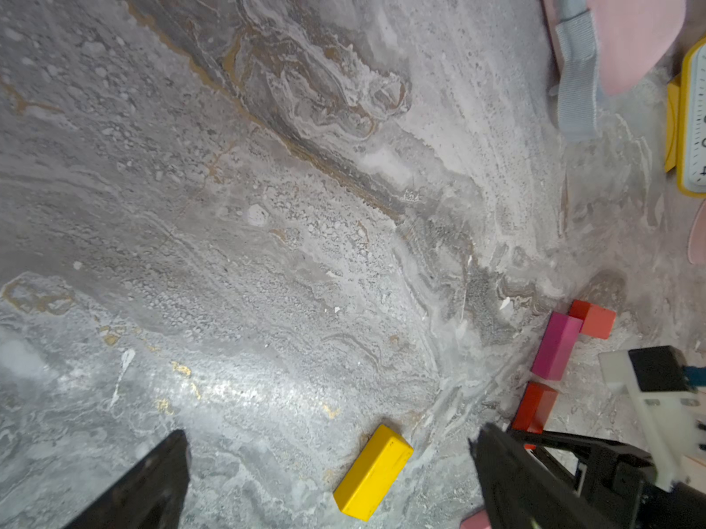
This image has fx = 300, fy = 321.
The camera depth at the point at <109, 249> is 119 millimetres.
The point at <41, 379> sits 116 millimetres from the camera.
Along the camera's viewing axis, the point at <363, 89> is 160 millimetres out.
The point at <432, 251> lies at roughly 207 millimetres from the camera.
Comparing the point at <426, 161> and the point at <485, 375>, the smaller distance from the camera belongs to the point at <426, 161>.
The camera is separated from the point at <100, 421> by 129 millimetres.
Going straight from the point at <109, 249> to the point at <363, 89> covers 141 millimetres.
